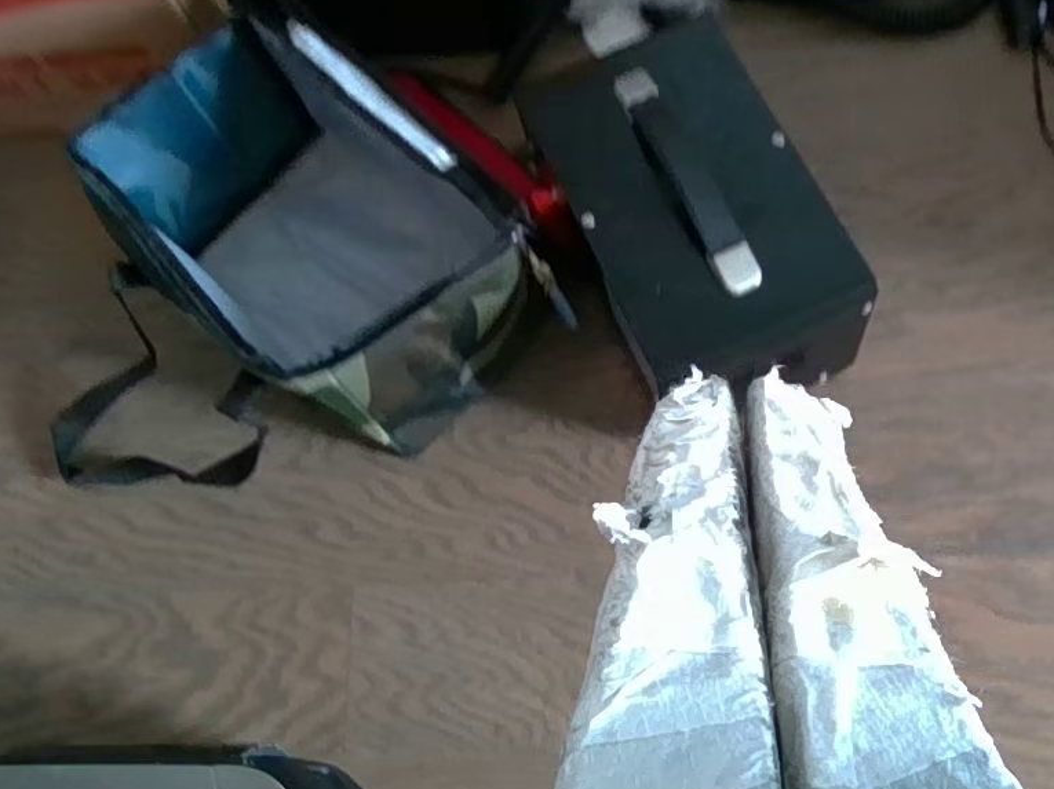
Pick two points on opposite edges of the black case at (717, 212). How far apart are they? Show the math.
Physical size ≈ 16.3 cm
Edges: (600, 269), (806, 170)
Apparent size = sqrt((806 - 600)^2 + (269 - 170)^2) = 229 px
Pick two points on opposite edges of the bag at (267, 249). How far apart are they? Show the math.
Physical size ≈ 30.7 cm
Edges: (120, 248), (528, 252)
Apparent size = sqrt((528 - 120)^2 + (252 - 248)^2) = 408 px
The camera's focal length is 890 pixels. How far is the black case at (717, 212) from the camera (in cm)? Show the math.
Depth = focal length * physical size / apparent size = 890 * 16.3 / 229 = 63.3 cm
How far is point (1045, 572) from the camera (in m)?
0.669
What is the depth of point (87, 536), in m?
0.737
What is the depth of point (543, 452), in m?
0.731
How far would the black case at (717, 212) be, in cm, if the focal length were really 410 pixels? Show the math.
Depth = focal length * physical size / apparent size = 410 * 16.3 / 229 = 29.2 cm
